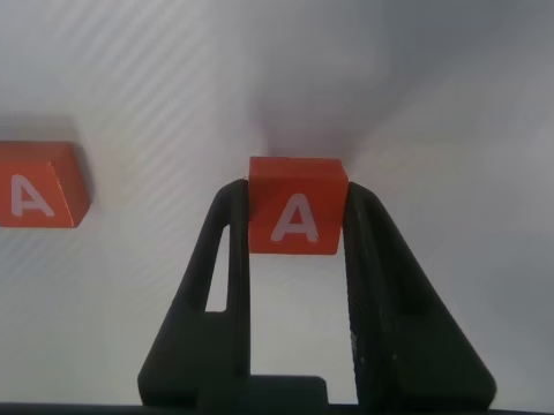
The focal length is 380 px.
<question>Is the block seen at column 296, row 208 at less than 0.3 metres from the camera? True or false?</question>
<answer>True.</answer>
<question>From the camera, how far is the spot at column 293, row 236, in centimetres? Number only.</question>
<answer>12.5</answer>
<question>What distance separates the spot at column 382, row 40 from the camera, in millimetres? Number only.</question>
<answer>116</answer>
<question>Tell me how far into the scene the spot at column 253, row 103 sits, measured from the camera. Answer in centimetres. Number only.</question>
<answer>12.6</answer>
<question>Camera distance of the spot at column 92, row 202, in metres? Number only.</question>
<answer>0.147</answer>
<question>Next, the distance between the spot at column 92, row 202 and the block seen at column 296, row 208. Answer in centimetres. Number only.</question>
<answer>8.4</answer>
